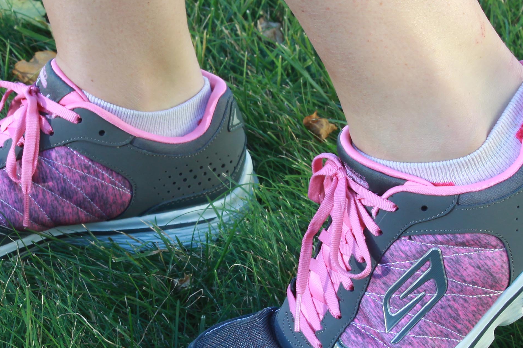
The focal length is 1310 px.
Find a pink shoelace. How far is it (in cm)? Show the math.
Position in the image: (334, 243)
Edge pixels: (309, 342), (347, 169)
Size in the image = √((347 − 309)² + (342 − 169)²) = 177 px
Real size ≈ 8.9 cm
Distance = focal length × real size ÷ size in the image = 1310 × 8.9 ÷ 177 = 65.9 cm
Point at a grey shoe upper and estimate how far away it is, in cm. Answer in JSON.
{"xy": [84, 135], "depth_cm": 73.7}
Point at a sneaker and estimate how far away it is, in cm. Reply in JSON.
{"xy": [49, 181], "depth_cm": 75.0}
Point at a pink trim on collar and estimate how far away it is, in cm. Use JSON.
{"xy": [455, 188], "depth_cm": 62.8}
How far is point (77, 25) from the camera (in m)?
0.714
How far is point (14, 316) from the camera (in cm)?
68.6
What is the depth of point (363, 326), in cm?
65.9
